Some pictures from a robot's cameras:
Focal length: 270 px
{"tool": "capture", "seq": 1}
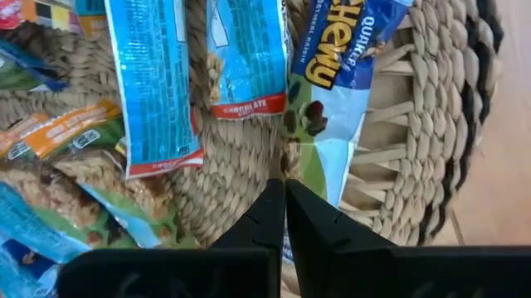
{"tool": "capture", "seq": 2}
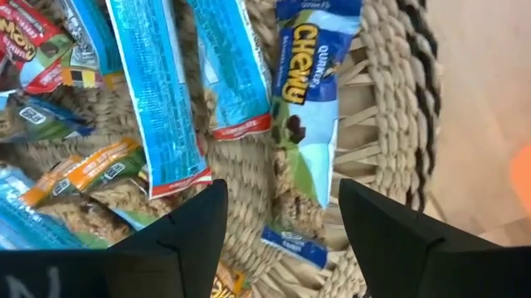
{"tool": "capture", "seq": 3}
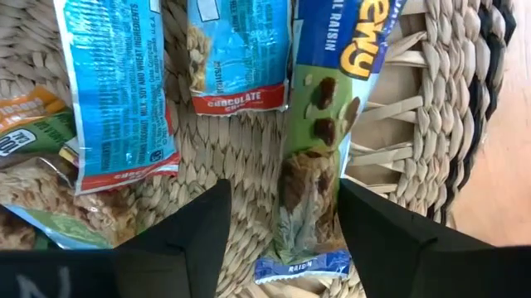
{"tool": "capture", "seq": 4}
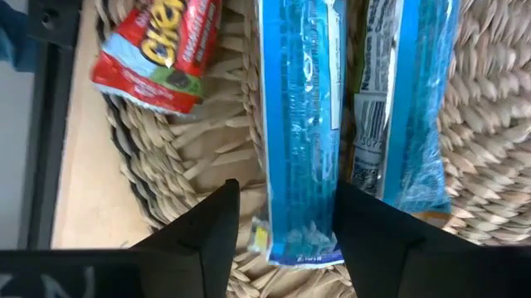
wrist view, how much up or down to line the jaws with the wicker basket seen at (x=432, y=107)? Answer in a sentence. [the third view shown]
To line the gripper up with the wicker basket seen at (x=432, y=107) in its own frame, it must move 3 cm up.
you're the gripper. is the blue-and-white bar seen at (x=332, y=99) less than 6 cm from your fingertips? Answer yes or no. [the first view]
Yes.
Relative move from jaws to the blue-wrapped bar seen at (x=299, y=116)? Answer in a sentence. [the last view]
To bring the fingertips to the blue-wrapped bar seen at (x=299, y=116), the gripper must move 0 cm right, 4 cm up and 2 cm back.
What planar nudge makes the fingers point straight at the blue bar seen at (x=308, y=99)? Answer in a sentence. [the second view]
You point straight at the blue bar seen at (x=308, y=99) after moving 1 cm right and 3 cm up.
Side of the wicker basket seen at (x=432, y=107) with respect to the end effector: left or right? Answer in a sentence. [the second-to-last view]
Relative to the gripper, the wicker basket seen at (x=432, y=107) is on the right.
